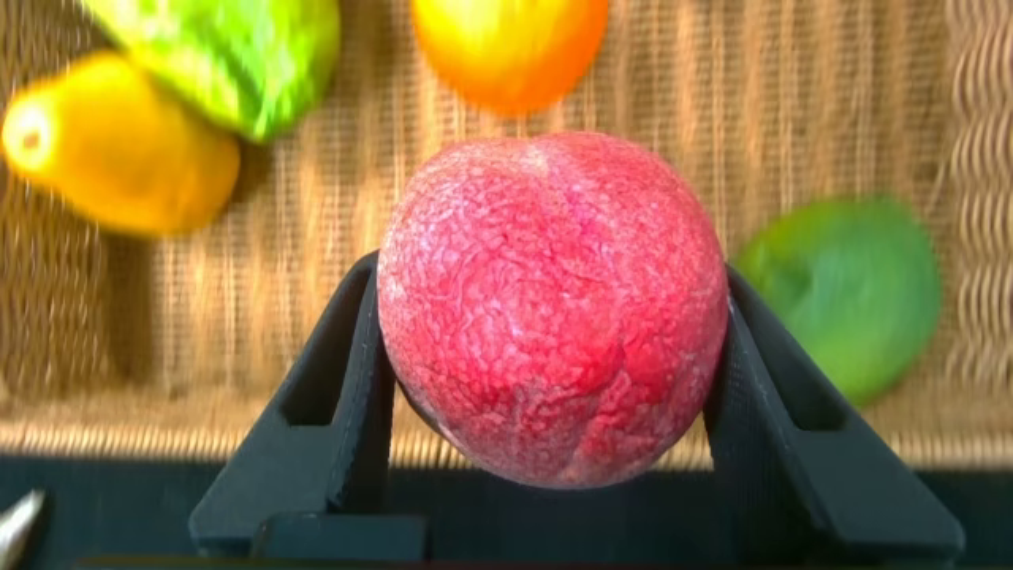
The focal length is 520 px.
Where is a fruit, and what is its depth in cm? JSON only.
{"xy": [554, 284], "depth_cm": 8.6}
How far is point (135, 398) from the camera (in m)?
0.235
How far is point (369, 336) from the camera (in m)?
0.103
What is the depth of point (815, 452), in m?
0.081
